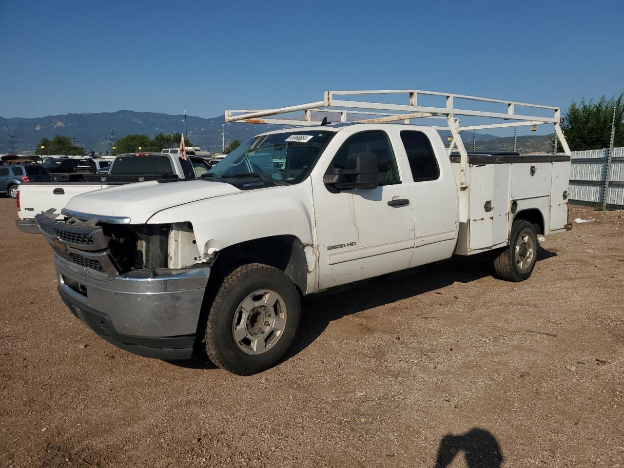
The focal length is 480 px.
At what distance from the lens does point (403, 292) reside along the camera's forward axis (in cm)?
627

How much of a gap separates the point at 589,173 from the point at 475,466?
49.1ft

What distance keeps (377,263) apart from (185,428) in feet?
7.80

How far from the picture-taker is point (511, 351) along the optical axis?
14.4 ft

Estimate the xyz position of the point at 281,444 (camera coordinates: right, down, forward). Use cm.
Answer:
(-19, 133, 304)

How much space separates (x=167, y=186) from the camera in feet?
13.4

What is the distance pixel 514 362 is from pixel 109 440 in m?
3.22

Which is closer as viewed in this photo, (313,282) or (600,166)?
(313,282)

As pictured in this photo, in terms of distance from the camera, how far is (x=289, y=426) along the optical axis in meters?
3.24

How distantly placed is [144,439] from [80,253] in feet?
4.79

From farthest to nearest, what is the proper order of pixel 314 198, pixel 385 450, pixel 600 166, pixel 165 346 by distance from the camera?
pixel 600 166 → pixel 314 198 → pixel 165 346 → pixel 385 450

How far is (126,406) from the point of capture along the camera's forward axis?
11.5 ft

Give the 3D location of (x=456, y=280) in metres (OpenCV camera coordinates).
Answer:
(2.07, 0.66, 6.92)

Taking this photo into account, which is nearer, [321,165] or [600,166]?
[321,165]

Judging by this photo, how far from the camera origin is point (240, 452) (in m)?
2.96

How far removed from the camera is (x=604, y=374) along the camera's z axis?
12.8 ft

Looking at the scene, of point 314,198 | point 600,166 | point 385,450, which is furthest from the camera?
point 600,166

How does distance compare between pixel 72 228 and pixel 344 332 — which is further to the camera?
pixel 344 332

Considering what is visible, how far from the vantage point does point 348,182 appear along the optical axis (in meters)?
4.34

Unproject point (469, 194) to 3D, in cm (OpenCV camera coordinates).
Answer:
(180, -45, 552)

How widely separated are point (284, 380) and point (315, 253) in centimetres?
110

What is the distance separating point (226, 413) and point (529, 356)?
2676 millimetres

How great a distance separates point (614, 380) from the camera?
12.4ft
